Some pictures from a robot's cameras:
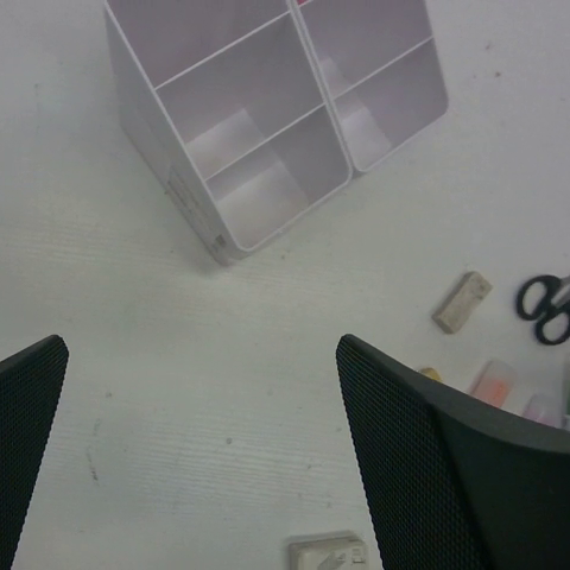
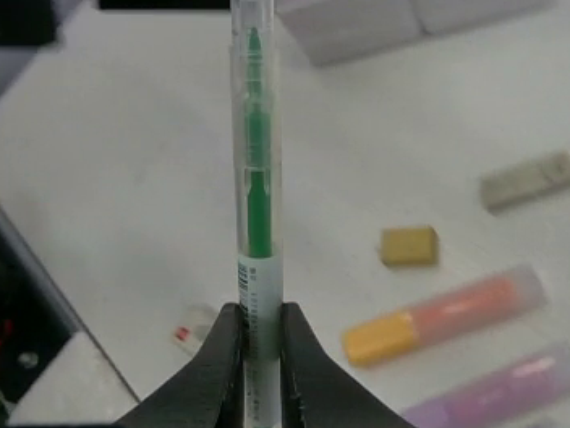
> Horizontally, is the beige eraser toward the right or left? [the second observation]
right
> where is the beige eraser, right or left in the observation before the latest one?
right
